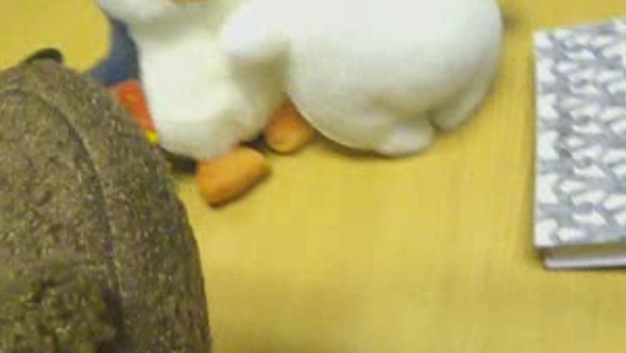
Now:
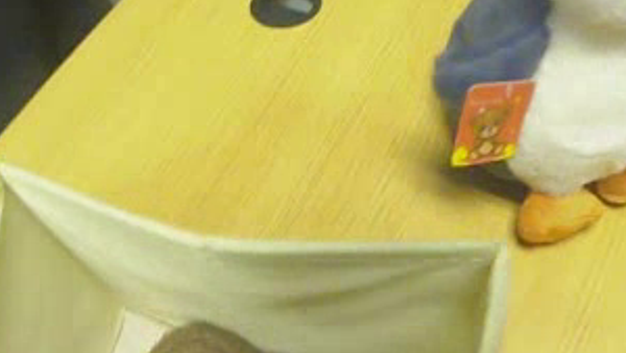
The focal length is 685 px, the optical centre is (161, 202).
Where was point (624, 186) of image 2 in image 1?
[282, 135]
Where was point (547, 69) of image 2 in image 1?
[146, 67]
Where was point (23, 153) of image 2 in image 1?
out of view
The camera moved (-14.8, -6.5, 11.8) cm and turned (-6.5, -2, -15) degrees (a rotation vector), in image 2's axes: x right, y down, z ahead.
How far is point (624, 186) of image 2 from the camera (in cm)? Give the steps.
Same point in image 1: (282, 135)
Lens distortion: too large to triangulate
Depth by eye ≈ 33.1 cm
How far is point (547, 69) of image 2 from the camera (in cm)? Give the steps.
Same point in image 1: (146, 67)
Lens distortion: too large to triangulate
Depth by eye ≈ 28.4 cm
